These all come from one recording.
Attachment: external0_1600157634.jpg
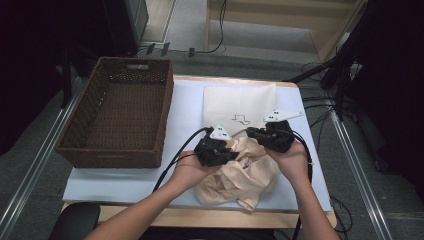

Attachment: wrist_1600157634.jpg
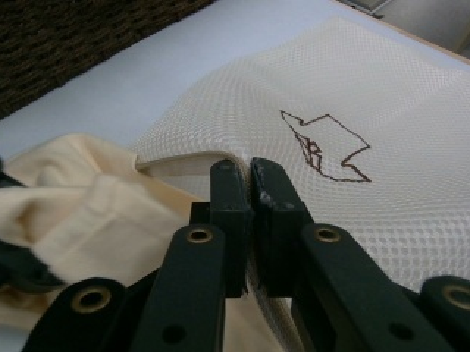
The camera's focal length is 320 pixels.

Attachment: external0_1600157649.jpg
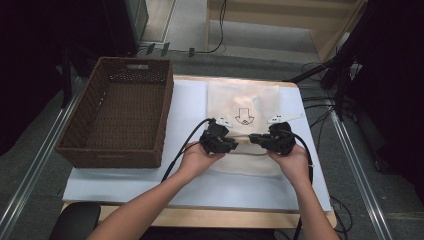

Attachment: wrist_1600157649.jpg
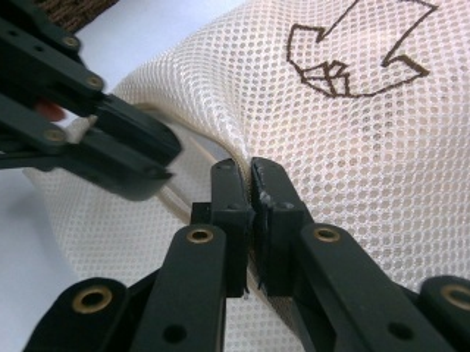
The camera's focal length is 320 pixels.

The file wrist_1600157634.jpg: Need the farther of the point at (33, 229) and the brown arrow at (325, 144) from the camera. The brown arrow at (325, 144), by depth.
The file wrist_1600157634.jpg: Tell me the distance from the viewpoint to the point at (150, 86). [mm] It's 312 millimetres away.
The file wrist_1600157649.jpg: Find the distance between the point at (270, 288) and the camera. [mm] 82 millimetres or so.
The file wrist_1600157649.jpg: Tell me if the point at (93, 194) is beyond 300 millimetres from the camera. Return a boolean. false
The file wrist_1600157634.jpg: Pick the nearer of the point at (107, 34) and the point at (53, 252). The point at (53, 252), by the look of it.
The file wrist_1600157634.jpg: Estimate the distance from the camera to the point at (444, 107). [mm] I'd say 289 millimetres.
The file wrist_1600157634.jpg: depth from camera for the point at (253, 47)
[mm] Somewhere near 343 millimetres.
